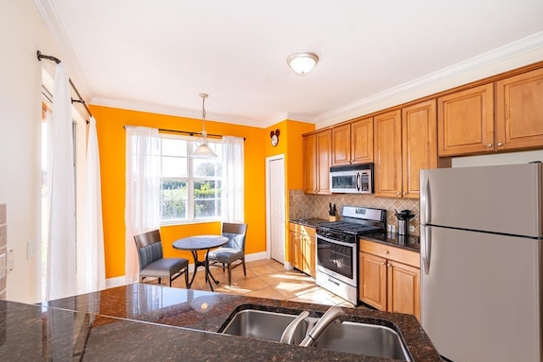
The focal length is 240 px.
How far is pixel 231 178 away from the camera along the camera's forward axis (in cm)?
448

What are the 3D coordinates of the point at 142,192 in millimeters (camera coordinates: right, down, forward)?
(-1962, 175, 3750)

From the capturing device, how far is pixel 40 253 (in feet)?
5.54

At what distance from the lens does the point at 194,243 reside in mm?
3317

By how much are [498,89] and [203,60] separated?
271 centimetres

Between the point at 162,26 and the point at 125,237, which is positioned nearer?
the point at 162,26

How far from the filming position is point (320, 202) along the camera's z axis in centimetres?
446

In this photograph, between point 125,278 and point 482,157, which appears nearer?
point 482,157

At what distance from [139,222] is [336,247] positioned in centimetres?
293

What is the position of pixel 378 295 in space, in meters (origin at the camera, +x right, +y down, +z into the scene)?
(1.22, 1.30, 2.68)

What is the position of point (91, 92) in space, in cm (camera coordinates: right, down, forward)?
(-241, -119, 334)

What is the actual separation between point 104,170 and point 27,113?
7.45 feet

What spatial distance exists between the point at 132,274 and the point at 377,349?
371 centimetres

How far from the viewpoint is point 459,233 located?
1.89 metres

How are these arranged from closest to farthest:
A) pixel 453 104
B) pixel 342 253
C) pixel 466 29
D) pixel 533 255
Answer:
pixel 533 255
pixel 466 29
pixel 453 104
pixel 342 253

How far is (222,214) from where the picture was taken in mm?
4425

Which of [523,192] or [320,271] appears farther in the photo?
[320,271]

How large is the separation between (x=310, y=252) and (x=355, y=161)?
5.17 ft

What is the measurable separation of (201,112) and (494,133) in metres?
3.93

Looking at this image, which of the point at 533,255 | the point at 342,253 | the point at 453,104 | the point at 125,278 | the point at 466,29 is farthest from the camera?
the point at 125,278

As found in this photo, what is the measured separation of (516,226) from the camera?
5.30 ft

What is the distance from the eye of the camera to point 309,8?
1734 mm

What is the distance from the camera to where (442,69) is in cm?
256
